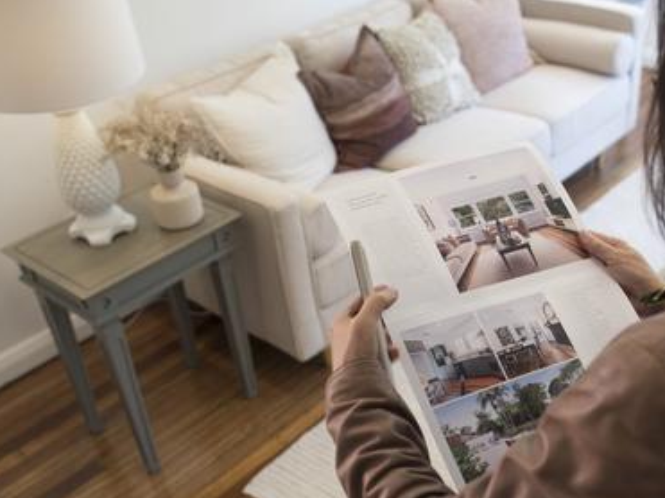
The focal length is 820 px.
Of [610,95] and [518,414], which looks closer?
[518,414]

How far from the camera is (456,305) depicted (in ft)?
3.55

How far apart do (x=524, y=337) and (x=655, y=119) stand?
0.45 m

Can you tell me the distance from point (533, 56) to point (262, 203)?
1.74m

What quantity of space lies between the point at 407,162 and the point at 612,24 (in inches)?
48.1

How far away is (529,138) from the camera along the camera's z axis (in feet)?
8.96

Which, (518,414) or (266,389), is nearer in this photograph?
(518,414)

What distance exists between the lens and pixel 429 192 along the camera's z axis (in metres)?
1.22

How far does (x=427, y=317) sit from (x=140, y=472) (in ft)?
4.41

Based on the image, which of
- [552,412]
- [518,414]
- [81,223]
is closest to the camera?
[552,412]

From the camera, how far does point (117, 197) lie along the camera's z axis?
210 cm

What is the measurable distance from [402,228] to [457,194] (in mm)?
115

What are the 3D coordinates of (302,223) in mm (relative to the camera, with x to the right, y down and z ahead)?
(-76, -67, 2133)

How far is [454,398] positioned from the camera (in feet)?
3.25

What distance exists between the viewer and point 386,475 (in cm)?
79

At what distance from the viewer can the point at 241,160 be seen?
238 cm

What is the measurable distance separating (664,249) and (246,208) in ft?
4.80

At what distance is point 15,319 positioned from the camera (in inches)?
99.4

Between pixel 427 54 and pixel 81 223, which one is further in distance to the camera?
pixel 427 54

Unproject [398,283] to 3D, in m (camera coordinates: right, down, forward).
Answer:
(0.09, 0.05, 1.10)

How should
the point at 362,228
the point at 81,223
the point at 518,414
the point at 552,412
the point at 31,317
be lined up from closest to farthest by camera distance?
1. the point at 552,412
2. the point at 518,414
3. the point at 362,228
4. the point at 81,223
5. the point at 31,317

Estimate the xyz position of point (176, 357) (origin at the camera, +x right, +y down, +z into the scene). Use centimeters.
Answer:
(-47, 33, 256)

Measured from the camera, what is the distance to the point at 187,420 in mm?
2307
